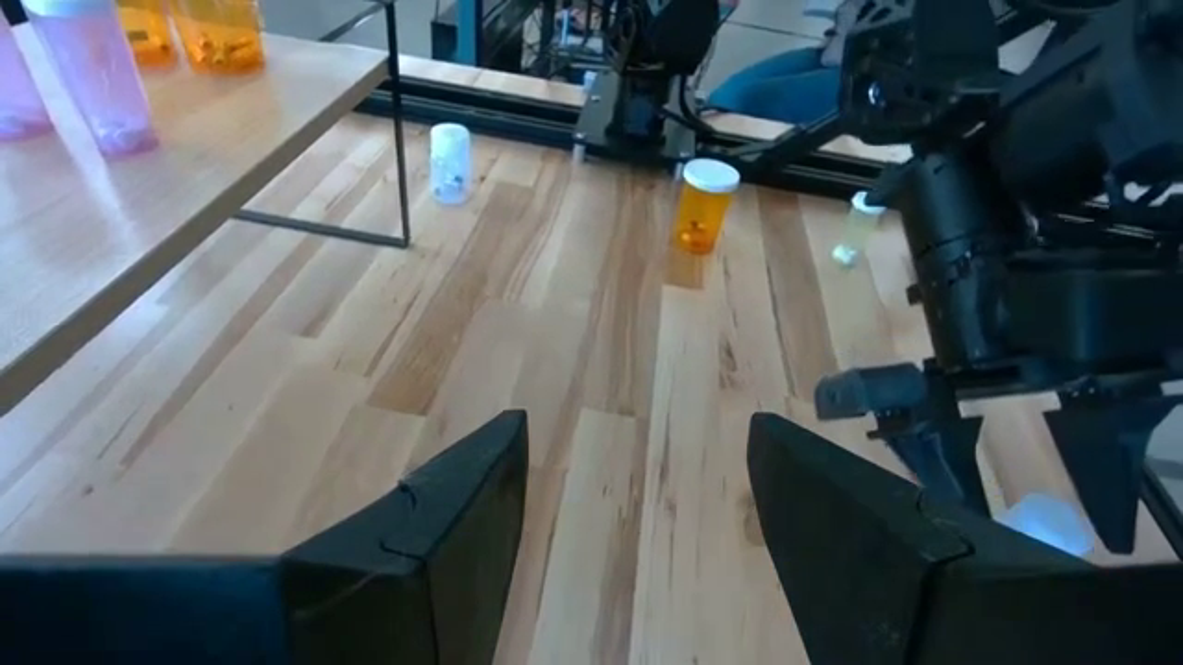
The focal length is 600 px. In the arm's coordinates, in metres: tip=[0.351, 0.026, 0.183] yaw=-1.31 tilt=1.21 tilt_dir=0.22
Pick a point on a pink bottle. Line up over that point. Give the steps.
Pink bottle: at (87, 58)
Going straight down, the gripper lands: below the image
Offset right in the image ≈ -0.209 m
Offset up in the image ≈ 0.175 m
Image right, in the arm's axes = (cos(yaw), sin(yaw)) = (cos(-1.31), sin(-1.31)) = (0.258, -0.966)
Image up, in the arm's axes = (-sin(yaw), cos(yaw)) = (0.966, 0.258)
Move = offset right · image right + offset up · image up = -0.209 · (0.258, -0.966) + 0.175 · (0.966, 0.258) = (0.115, 0.247) m
New position = tip + move = (0.351, 0.026) + (0.115, 0.247) = (0.466, 0.273) m
Distance to move = √(0.115² + 0.247²) = 0.272 m
Already lined up (within 0.02 m)? 0.272 ≥ 0.02, so no
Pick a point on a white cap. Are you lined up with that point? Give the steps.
White cap: at (712, 176)
Going straight down, the gripper lands: below the image
Offset right in the image ≈ 0.100 m
Offset up in the image ≈ 0.388 m
Image right, in the arm's axes = (cos(yaw), sin(yaw)) = (cos(-1.31), sin(-1.31)) = (0.258, -0.966)
Image up, in the arm's axes = (-sin(yaw), cos(yaw)) = (0.966, 0.258)
Move = offset right · image right + offset up · image up = 0.100 · (0.258, -0.966) + 0.388 · (0.966, 0.258) = (0.401, 0.004) m
New position = tip + move = (0.351, 0.026) + (0.401, 0.004) = (0.752, 0.030) m
Distance to move = √(0.401² + 0.004²) = 0.401 m
Lined up (within 0.02 m)? 0.401 ≥ 0.02, so no
